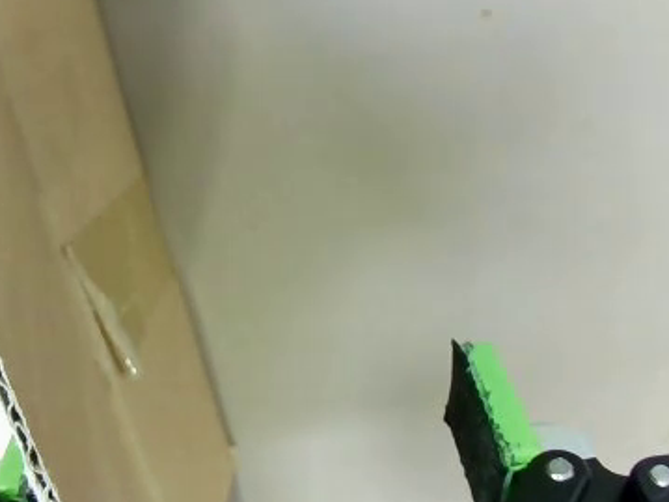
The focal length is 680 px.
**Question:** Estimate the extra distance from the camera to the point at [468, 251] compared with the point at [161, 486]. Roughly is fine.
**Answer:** 64 mm

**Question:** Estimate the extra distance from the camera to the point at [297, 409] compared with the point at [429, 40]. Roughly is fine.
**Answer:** 58 mm

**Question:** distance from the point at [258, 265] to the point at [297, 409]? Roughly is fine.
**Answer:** 75 mm

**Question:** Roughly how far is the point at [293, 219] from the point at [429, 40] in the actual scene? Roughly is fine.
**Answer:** 94 mm

